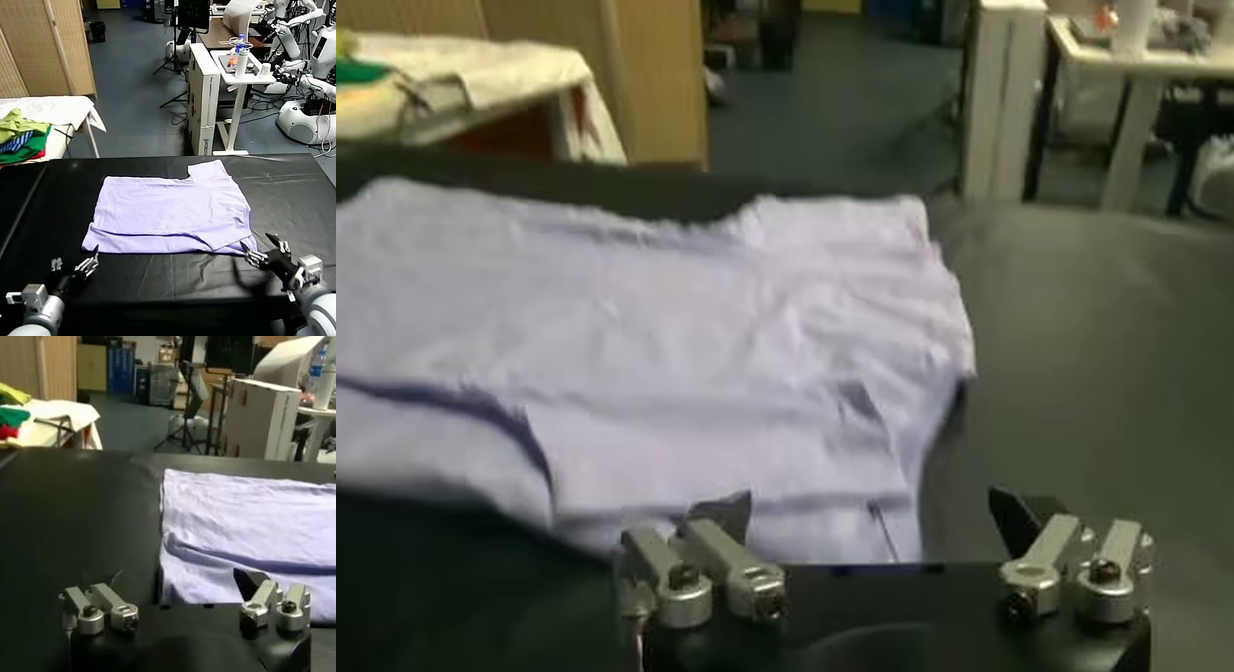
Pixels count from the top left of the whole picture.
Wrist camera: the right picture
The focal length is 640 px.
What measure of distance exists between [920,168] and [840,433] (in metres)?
2.916

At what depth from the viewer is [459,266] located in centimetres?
50.2

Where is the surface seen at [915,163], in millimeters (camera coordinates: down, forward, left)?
(-844, 3102, -641)

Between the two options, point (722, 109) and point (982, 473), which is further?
point (722, 109)

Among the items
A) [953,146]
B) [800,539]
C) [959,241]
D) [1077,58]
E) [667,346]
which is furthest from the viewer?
[953,146]

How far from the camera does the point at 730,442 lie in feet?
1.076

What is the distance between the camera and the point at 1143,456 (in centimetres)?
30.8

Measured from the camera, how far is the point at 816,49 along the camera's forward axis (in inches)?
219.71

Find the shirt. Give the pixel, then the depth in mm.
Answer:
(625,353), 399 mm

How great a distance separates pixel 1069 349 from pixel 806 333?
0.547 ft

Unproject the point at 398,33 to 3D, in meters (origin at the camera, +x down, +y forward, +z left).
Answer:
(-1.017, 2.287, 1.293)

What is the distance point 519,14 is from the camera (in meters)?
2.258

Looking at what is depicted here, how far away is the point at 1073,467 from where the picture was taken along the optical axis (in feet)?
0.996

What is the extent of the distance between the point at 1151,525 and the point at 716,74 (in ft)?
15.957

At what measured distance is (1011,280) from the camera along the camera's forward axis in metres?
0.463

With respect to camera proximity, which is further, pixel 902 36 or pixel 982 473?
pixel 902 36

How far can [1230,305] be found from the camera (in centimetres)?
42.2

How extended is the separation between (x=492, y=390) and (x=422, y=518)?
7.9cm
